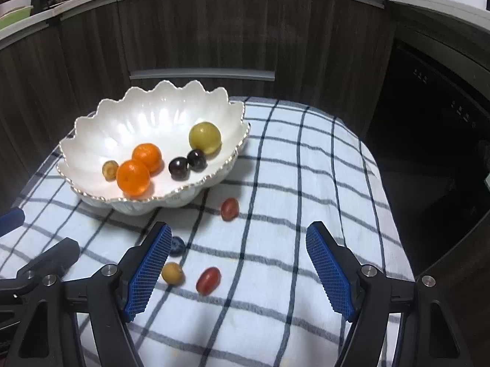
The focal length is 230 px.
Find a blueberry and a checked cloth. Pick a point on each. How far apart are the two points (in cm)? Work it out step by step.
Blueberry: pixel (197, 159), depth ≈ 30.1 cm
Checked cloth: pixel (269, 328), depth ≈ 16.4 cm
Gap in the image plane ≈ 17.4 cm
Depth gap = 30.1 − 16.4 = 13.7 cm
Total distance = √(gap in the image plane² + depth gap²) = √(17.4² + 13.7²) = 22.1 cm
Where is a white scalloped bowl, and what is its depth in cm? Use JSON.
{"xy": [160, 116], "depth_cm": 39.9}
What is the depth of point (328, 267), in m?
0.082
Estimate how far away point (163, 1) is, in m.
0.607
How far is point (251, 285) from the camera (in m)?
0.200
